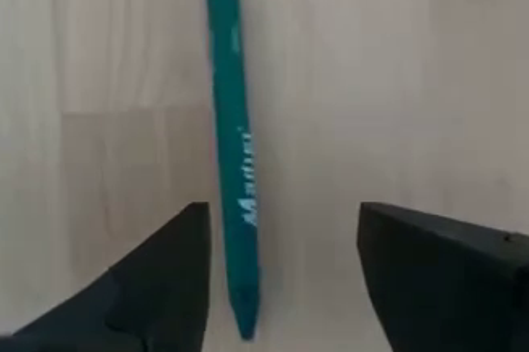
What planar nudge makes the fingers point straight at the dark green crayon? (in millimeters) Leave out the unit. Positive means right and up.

[-9, 8]

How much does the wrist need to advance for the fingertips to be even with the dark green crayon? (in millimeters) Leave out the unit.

25

